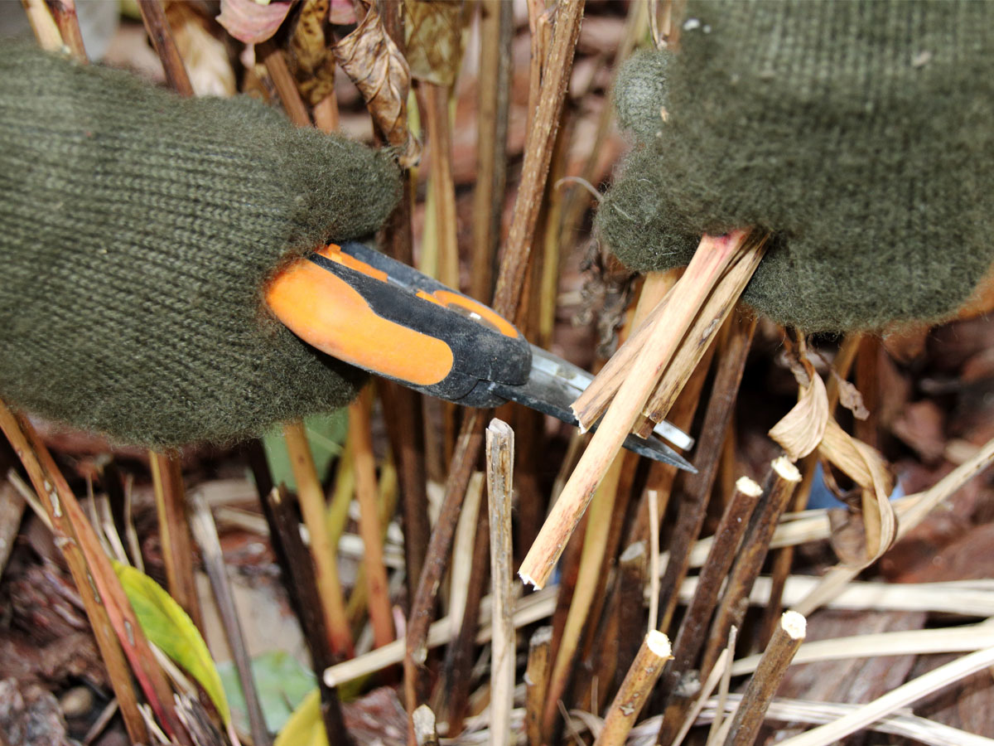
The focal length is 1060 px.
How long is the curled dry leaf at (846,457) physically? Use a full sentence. Physically, the curled dry leaf at (846,457) is about 6.8 cm in length.
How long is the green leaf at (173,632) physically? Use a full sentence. Physically, the green leaf at (173,632) is about 7.1 cm in length.
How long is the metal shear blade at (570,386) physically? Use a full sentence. Physically, the metal shear blade at (570,386) is about 6.9 cm in length.
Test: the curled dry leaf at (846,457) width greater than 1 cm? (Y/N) Y
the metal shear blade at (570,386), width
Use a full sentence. Side to side, the width of the metal shear blade at (570,386) is about 1.7 cm.
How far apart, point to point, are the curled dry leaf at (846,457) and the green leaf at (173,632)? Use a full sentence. The 3D distance between the curled dry leaf at (846,457) and the green leaf at (173,632) comes to 24.4 cm.
